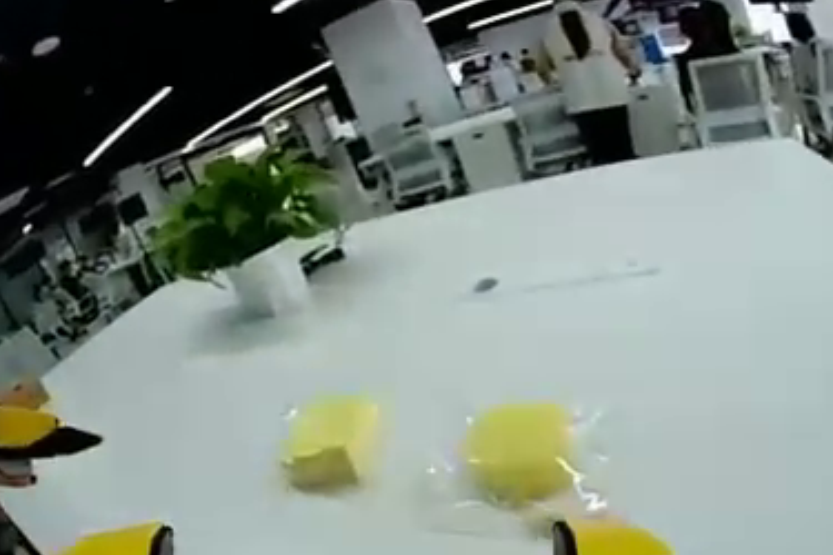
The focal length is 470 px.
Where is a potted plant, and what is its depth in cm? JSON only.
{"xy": [223, 231], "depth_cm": 84.5}
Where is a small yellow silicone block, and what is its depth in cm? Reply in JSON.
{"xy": [520, 442], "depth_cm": 31.2}
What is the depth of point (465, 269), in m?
0.750
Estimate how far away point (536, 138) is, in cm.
295.5
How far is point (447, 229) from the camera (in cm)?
99.8
